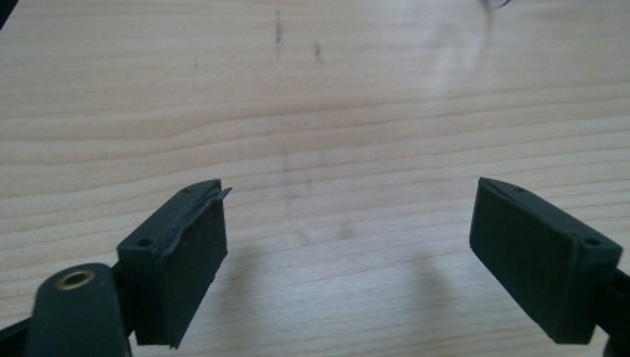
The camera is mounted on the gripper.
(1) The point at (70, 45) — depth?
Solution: ~17.4 centimeters.
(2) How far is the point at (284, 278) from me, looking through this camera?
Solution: ~11.9 centimeters.
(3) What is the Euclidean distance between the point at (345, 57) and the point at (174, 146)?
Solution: ~9.9 centimeters.
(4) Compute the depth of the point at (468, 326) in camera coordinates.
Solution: ~11.3 centimeters.
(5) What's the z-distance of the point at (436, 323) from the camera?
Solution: ~11.3 centimeters.
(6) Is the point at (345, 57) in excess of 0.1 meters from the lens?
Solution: Yes.
